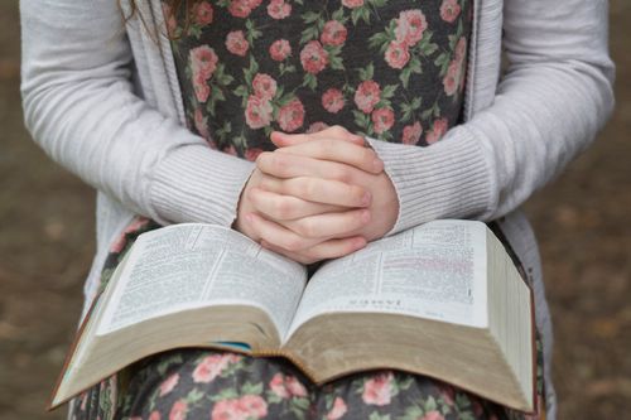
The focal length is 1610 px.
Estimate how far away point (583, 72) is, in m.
1.318
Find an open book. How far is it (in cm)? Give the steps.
Pixel: (319, 315)
Edges: (92, 308), (531, 312)
Span in pixels = √((531 - 92)² + (312 - 308)²) = 439 px
True span ≈ 29.7 cm
Depth = focal length × true span / span in pixels = 1610 × 29.7 / 439 = 108.9 cm
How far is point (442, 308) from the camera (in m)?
1.070
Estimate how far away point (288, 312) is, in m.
1.117
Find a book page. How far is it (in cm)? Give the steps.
Pixel: (201, 276)
Edges: (117, 284), (304, 271)
Span in pixels = √((304 - 117)² + (284 - 271)²) = 187 px
True span ≈ 13.2 cm
Depth = focal length × true span / span in pixels = 1610 × 13.2 / 187 = 113.6 cm
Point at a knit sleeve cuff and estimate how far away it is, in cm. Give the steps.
Pixel: (437, 179)
Edges: (385, 172), (490, 180)
Span in pixels = √((490 - 385)² + (180 - 172)²) = 105 px
True span ≈ 8.0 cm
Depth = focal length × true span / span in pixels = 1610 × 8.0 / 105 = 122.7 cm
